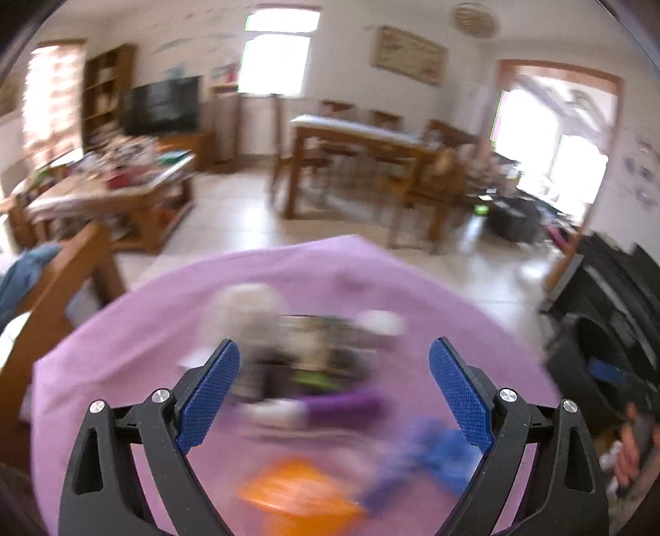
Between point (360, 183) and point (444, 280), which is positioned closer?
point (444, 280)

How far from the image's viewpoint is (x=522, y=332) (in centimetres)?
148.8

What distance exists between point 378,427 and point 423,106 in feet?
13.05

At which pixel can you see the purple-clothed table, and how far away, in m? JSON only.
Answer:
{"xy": [123, 355], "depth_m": 0.207}

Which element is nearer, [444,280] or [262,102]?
[444,280]

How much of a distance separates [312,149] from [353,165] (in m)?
0.61

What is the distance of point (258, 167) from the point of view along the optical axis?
3.18m

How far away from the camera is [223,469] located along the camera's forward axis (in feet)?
0.51

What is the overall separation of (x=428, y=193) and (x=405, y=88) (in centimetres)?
219.8

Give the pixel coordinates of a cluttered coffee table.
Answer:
[120,181]

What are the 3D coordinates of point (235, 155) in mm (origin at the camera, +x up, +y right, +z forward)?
(1577, -1239, 2875)

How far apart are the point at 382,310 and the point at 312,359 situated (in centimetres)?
13.8

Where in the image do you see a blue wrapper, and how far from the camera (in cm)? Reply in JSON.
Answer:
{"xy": [437, 458], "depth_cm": 17.7}

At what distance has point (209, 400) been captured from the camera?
7.5 centimetres

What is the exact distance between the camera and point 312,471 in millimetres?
164

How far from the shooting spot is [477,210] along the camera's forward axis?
9.972 ft

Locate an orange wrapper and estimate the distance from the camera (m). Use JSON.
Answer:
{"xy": [298, 494], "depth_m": 0.138}

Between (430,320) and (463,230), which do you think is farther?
(463,230)

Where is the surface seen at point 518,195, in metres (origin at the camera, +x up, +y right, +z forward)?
(0.978, 2.264, 2.344)

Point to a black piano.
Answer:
[628,280]

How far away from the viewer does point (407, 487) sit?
160 mm

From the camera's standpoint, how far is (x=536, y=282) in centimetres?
215.7
